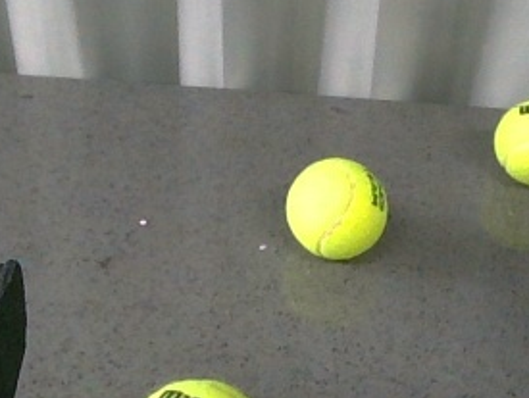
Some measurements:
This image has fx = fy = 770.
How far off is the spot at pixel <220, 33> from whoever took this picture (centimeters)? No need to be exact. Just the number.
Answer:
68
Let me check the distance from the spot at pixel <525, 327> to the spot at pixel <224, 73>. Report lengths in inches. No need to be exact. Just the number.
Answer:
14
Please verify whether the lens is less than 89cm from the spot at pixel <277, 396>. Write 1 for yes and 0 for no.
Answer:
1
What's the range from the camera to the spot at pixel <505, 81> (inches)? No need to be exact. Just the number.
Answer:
28
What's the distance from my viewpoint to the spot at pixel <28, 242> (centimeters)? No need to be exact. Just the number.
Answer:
53
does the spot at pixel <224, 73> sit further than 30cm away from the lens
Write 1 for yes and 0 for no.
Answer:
1
